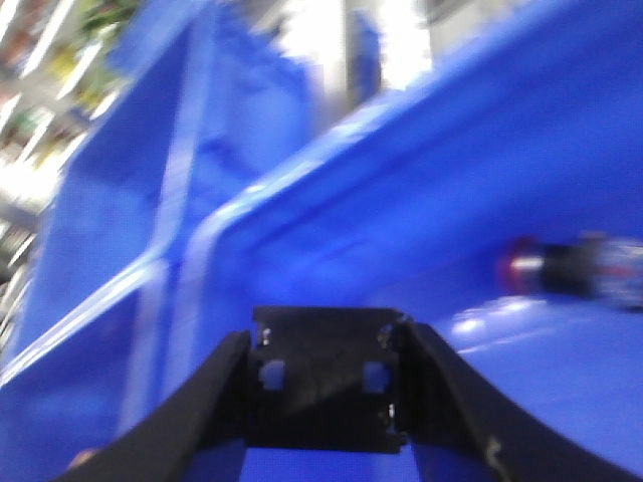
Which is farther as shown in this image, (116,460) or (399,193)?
(399,193)

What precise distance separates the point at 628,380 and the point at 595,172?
11.3cm

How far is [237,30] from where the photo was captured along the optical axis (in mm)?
540

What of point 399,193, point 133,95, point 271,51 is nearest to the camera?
point 399,193

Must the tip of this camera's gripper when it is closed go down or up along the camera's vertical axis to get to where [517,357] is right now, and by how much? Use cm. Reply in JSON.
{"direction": "down", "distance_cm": 4.9}

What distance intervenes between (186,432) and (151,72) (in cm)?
63.1

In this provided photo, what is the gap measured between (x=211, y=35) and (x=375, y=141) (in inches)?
12.85

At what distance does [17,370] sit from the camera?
0.559 metres

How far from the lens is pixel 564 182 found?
286 millimetres

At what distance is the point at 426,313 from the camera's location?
372 millimetres

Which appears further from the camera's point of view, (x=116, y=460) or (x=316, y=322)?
(x=316, y=322)

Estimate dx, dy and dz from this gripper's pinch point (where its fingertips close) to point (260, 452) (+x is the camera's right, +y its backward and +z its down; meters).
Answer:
(-0.037, -0.180, 0.101)

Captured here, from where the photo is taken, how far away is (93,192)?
803mm

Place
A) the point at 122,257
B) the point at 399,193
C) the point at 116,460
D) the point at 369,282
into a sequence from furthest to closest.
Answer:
the point at 122,257 > the point at 369,282 > the point at 399,193 > the point at 116,460

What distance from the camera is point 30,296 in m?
0.678

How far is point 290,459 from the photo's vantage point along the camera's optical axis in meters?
0.308

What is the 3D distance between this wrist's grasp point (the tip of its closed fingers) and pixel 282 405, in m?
0.019

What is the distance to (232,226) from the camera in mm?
318

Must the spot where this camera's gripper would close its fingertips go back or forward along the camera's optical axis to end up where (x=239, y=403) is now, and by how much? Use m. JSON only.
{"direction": "back", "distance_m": 0.018}

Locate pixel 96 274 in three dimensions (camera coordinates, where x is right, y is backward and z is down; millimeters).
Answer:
(-335, -754, 68)

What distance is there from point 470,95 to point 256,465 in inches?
9.23

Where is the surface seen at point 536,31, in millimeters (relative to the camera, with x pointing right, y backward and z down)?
(86, -197, -78)

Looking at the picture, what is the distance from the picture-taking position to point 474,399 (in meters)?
0.081

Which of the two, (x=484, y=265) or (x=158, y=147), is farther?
(x=158, y=147)

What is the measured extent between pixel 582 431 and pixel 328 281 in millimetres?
189

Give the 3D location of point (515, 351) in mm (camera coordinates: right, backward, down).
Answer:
(125, -315, 77)
